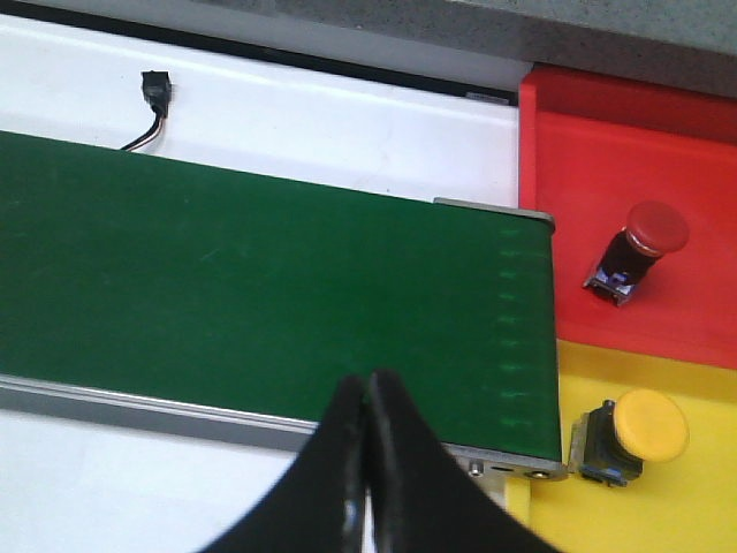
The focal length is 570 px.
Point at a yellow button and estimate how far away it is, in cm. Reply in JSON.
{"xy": [651, 426], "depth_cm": 29.0}
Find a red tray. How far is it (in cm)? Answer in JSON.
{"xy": [610, 144], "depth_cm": 49.4}
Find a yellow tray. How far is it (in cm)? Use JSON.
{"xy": [679, 507], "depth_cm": 34.4}
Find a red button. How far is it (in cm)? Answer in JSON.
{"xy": [659, 227], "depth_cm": 35.7}
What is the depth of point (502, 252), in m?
0.34
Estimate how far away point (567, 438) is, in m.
0.36
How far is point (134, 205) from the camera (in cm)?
33.6
